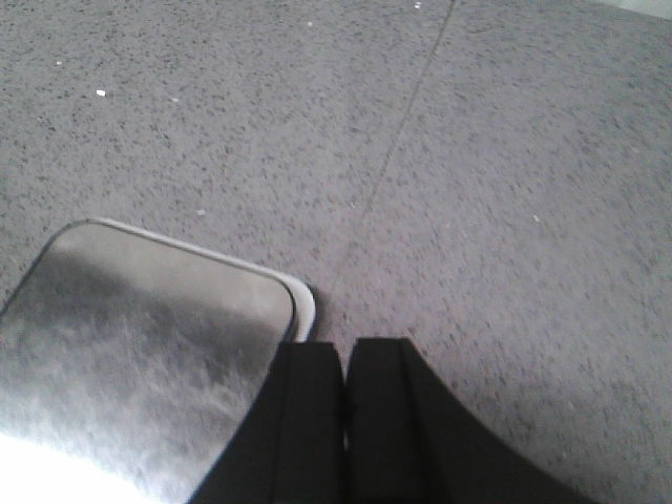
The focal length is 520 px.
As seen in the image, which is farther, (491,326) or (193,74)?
(193,74)

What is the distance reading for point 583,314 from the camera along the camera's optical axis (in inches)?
11.37

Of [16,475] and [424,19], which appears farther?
[424,19]

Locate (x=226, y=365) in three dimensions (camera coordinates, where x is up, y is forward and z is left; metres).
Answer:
(-0.058, 0.239, 0.049)

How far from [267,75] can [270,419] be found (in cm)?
32.9

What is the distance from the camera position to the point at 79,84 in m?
0.370

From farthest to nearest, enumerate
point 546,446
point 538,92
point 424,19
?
point 424,19
point 538,92
point 546,446

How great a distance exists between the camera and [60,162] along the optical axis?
0.338 meters

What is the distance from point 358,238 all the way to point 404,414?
8.93 inches

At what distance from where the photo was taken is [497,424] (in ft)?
0.859

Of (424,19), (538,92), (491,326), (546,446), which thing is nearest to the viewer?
(546,446)

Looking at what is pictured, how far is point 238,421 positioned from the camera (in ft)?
0.748

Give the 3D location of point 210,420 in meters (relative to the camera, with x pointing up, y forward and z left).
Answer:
(-0.079, 0.228, 0.054)

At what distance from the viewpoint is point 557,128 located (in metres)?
0.350

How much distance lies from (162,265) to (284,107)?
152 millimetres

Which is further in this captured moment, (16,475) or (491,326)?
(491,326)

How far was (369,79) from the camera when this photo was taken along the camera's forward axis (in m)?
0.372

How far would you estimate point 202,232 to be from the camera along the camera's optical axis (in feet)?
1.028

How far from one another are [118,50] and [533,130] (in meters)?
0.303

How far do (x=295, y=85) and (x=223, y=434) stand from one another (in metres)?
0.242

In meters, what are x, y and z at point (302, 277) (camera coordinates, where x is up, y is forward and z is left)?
(-0.022, 0.299, 0.017)

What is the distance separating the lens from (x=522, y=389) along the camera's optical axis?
0.270 m

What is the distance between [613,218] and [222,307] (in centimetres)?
23.9
